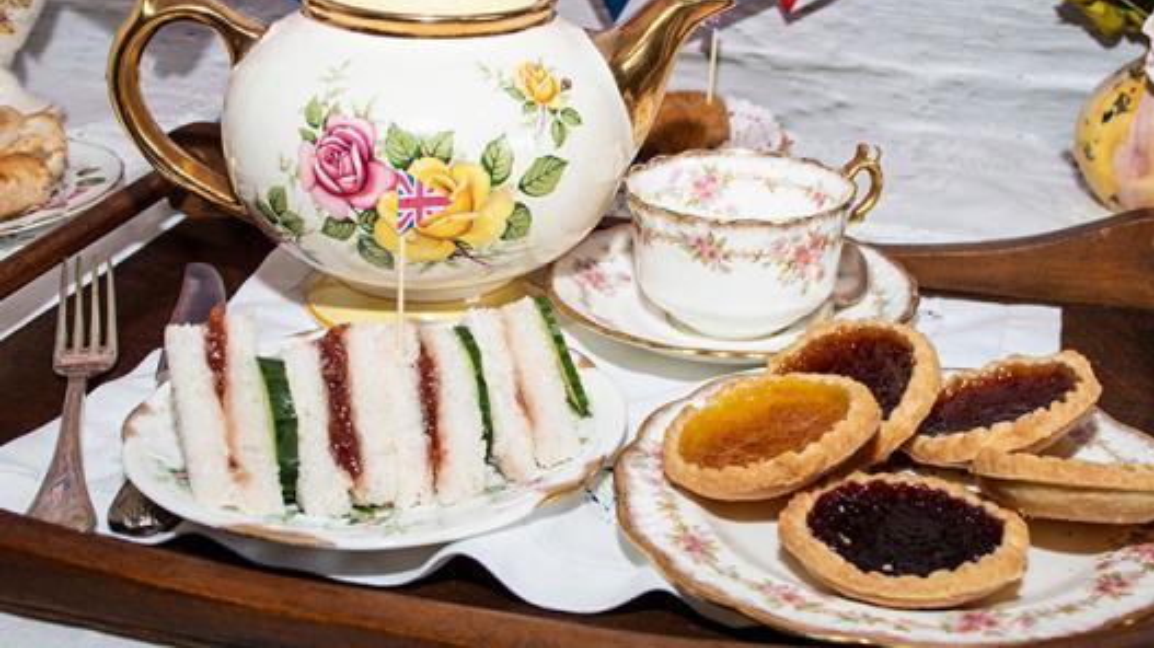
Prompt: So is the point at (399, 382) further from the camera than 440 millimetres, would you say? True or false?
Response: true

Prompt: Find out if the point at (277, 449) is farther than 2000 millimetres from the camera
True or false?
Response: false

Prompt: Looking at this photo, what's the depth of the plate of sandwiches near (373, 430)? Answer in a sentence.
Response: It's about 770 millimetres away.

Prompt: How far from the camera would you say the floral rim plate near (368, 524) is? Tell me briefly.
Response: Around 745 millimetres.

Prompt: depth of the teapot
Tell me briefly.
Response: 838 millimetres, roughly.

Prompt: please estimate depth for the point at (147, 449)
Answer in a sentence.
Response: The point at (147, 449) sits about 766 millimetres away.

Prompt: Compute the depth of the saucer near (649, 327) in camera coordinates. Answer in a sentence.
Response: I'd estimate 900 millimetres.

